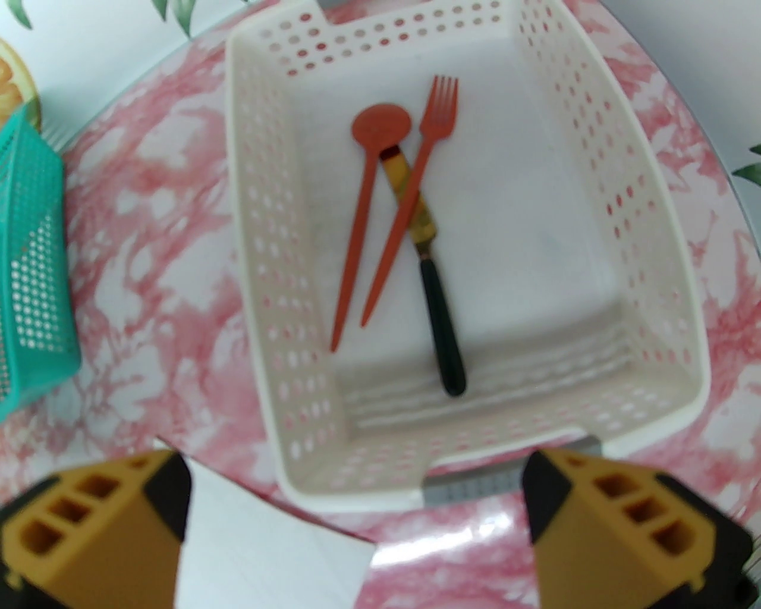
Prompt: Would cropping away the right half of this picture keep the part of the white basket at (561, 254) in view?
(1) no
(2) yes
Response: (1)

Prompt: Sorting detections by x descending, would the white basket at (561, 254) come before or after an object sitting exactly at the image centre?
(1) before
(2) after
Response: (1)

